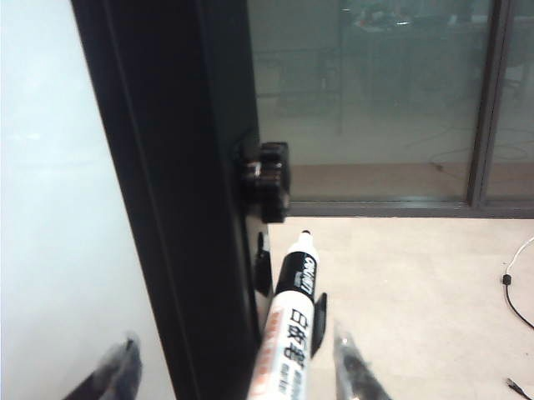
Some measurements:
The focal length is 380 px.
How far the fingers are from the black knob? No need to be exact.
4 cm
